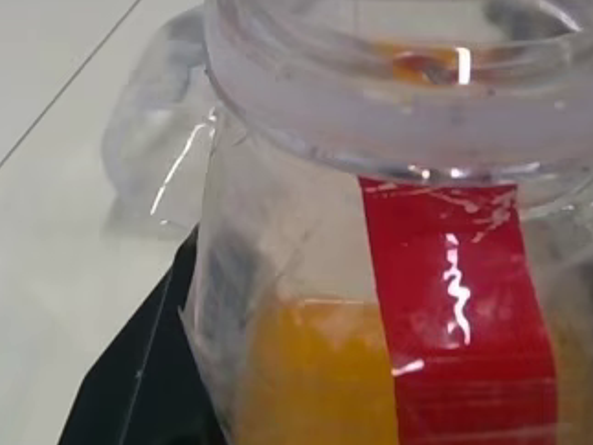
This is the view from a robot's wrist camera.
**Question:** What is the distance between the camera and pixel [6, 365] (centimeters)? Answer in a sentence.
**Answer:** The camera sees pixel [6, 365] at a depth of 25.0 centimeters.

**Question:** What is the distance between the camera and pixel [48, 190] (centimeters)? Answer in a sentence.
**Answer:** The camera sees pixel [48, 190] at a depth of 31.8 centimeters.

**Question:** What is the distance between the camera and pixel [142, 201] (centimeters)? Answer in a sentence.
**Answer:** The camera sees pixel [142, 201] at a depth of 29.8 centimeters.

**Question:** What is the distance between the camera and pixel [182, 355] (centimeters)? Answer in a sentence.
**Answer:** The camera sees pixel [182, 355] at a depth of 6.8 centimeters.

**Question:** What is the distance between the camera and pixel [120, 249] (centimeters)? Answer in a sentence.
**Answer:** The camera sees pixel [120, 249] at a depth of 28.5 centimeters.

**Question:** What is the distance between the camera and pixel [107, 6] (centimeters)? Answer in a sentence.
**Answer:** The camera sees pixel [107, 6] at a depth of 45.5 centimeters.

